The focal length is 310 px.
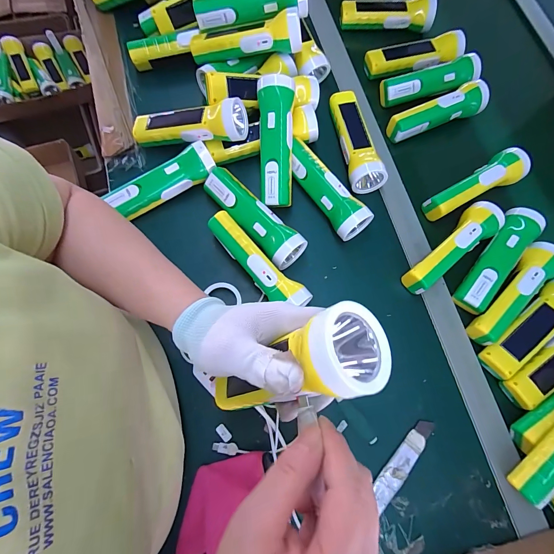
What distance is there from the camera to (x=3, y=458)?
173 mm

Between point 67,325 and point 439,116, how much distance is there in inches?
22.39

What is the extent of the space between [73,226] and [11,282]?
0.350 ft

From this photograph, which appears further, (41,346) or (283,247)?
(283,247)

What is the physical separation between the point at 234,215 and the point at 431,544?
18.00 inches

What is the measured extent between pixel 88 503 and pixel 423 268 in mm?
399

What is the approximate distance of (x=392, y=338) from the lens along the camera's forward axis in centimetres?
40.9

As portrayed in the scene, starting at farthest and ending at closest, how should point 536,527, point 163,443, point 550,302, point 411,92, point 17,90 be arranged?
1. point 17,90
2. point 411,92
3. point 550,302
4. point 536,527
5. point 163,443

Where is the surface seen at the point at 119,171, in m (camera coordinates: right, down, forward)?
(-0.240, -0.162, 0.473)

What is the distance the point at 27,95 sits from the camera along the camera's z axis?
939mm

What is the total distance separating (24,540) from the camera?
0.553ft

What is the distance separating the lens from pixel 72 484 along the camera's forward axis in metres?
0.200

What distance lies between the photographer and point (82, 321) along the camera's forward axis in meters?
0.231

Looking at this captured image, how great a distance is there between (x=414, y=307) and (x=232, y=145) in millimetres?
345

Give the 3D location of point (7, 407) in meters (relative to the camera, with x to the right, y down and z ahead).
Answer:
(-0.150, 0.073, 0.176)

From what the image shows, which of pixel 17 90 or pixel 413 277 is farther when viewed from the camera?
pixel 17 90

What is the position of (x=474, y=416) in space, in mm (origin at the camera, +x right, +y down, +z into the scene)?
(248, 175, 376)

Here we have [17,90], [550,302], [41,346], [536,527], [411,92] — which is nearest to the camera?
[41,346]

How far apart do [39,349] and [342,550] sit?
0.677ft

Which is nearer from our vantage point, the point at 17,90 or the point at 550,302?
the point at 550,302

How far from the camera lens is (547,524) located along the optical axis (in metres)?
0.350

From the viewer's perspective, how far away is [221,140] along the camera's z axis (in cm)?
43.8

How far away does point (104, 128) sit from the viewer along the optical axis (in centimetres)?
45.9
